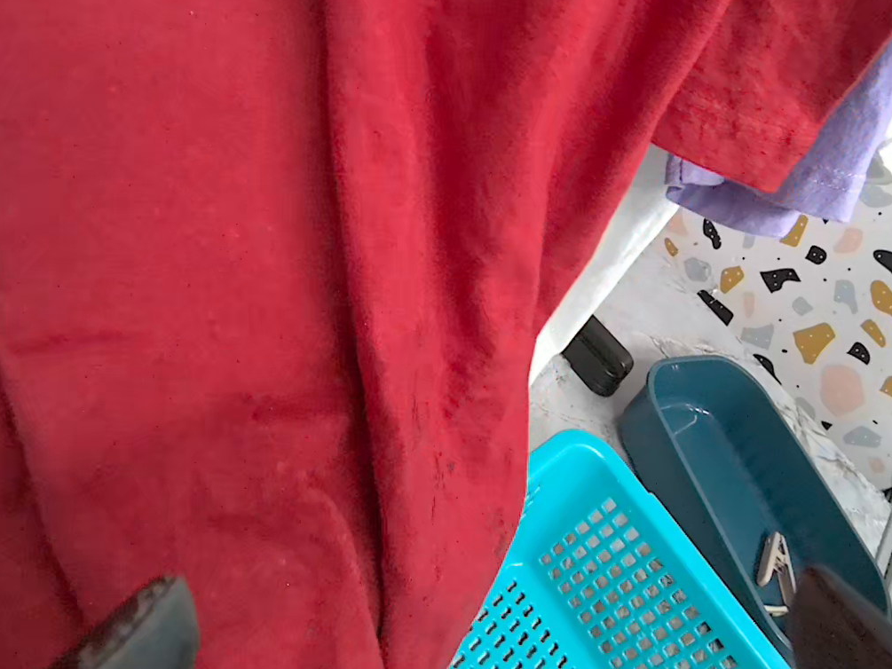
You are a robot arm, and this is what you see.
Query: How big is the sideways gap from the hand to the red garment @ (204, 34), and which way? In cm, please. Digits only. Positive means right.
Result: -6.2
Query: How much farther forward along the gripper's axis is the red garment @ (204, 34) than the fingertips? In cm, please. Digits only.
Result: 7.3
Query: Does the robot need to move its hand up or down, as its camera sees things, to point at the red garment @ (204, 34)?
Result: up
